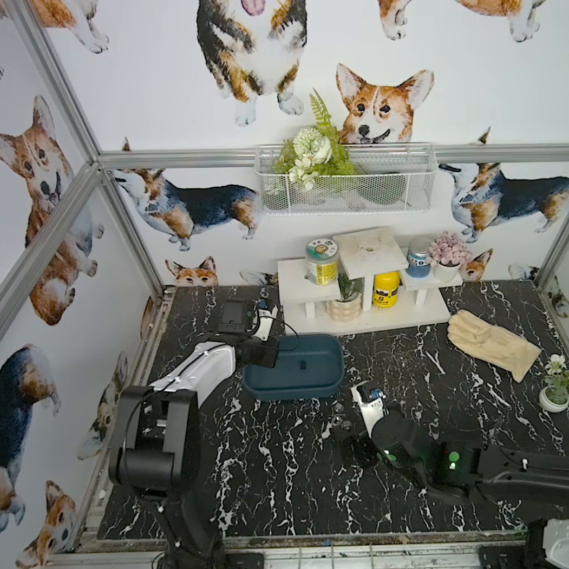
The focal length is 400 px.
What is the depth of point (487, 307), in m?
1.192
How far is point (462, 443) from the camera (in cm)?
59.3
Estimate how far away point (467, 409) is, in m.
0.972
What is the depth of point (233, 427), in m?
0.948
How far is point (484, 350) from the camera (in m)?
1.078
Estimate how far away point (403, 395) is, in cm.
100.2
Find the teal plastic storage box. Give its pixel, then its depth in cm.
(312, 367), 105.4 cm
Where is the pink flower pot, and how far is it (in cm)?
(446, 255), 94.6 cm
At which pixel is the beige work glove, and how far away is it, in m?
(504, 350), 1.084 m
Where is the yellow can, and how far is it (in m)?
(387, 285), 1.095 m
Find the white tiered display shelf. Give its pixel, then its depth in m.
(374, 286), 1.098 m
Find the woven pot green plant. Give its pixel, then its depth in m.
(347, 308), 1.081 m
